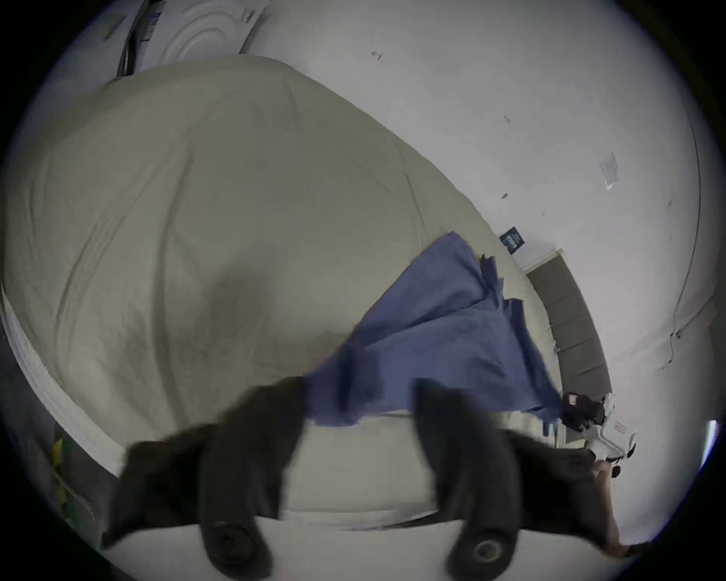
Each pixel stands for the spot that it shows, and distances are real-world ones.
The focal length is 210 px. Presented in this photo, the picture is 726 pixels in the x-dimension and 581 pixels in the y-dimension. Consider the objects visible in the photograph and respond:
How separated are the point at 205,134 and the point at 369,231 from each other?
273 millimetres

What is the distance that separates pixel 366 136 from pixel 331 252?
0.47 meters

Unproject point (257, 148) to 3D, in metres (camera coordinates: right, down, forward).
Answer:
(-0.145, -0.195, 0.226)

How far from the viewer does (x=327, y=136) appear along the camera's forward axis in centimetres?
35.3

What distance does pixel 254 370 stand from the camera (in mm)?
138

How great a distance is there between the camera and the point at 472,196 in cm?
101.9

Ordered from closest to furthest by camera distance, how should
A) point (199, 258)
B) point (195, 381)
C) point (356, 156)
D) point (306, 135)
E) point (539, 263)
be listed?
point (195, 381), point (199, 258), point (306, 135), point (356, 156), point (539, 263)

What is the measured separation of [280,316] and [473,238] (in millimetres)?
653

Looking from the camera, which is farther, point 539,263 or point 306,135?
point 539,263

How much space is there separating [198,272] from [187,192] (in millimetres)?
93

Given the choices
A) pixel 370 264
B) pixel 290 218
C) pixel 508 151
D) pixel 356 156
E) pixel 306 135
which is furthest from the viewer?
pixel 508 151

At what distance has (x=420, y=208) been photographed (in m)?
0.44

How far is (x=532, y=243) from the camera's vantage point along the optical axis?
1.14 meters

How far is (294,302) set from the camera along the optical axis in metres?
0.18

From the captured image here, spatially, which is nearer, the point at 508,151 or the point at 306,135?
the point at 306,135

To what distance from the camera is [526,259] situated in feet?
4.05

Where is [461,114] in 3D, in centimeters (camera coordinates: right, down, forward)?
(45.6, -82.6, 70.5)

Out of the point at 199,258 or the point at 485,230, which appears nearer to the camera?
the point at 199,258

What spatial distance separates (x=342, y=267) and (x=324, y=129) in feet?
1.15

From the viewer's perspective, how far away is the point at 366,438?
0.16 m

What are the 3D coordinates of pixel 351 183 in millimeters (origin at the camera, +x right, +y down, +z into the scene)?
(-19, -172, 314)

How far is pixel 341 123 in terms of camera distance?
0.45 meters

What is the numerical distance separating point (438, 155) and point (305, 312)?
1.08 m
